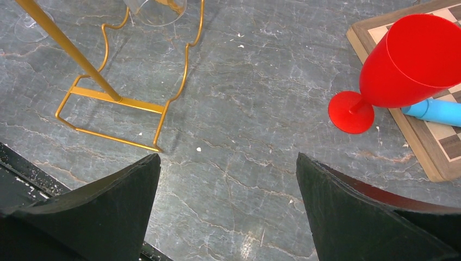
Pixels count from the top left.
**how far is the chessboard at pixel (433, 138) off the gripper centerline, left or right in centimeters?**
30.2 right

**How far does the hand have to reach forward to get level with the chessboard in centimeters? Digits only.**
12.8

